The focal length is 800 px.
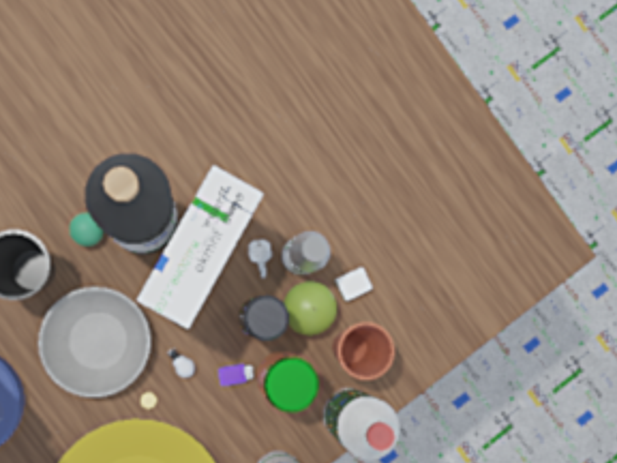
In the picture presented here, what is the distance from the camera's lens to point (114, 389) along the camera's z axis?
978mm

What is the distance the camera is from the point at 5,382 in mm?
961

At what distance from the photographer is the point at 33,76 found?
1037mm

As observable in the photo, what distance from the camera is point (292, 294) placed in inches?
39.70

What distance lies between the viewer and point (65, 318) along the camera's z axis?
1.00 meters

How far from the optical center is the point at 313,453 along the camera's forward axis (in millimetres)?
1039

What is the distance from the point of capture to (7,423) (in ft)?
3.14
